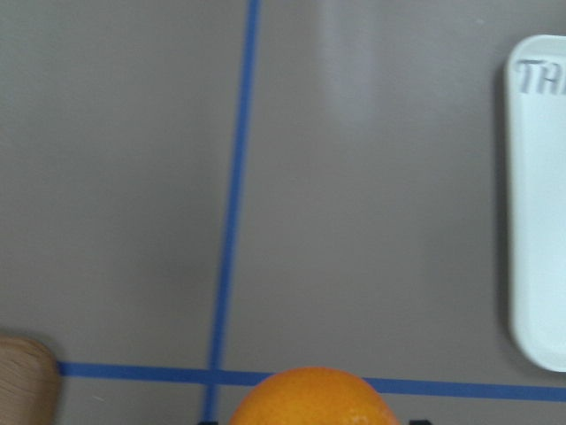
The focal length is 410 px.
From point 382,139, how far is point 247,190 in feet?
0.387

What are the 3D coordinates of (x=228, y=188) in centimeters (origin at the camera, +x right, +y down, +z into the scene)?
(-4.3, -2.1, 32.5)

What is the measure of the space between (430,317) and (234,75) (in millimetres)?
248

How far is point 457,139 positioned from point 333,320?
0.585 feet

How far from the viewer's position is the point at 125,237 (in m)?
0.315

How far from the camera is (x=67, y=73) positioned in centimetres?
34.0

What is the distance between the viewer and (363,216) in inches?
12.74

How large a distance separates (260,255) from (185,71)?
167 millimetres

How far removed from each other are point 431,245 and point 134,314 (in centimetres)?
23.1

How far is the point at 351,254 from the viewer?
0.318 m

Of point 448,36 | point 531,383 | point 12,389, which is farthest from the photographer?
point 448,36

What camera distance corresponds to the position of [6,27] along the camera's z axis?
1.137 ft

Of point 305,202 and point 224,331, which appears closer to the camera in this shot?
point 224,331

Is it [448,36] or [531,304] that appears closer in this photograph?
[531,304]

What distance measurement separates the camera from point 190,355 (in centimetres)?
30.0

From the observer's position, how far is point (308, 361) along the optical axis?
30.2 cm

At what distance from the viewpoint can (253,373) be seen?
29.9 centimetres

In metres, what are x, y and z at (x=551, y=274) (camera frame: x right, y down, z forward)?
(0.205, 0.045, 0.314)

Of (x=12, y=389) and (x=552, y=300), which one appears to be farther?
(x=552, y=300)

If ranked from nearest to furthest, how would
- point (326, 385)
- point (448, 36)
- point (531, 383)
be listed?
point (326, 385), point (531, 383), point (448, 36)

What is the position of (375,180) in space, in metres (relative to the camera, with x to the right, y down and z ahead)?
(0.074, -0.028, 0.329)

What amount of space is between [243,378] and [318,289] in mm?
85

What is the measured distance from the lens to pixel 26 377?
283 millimetres
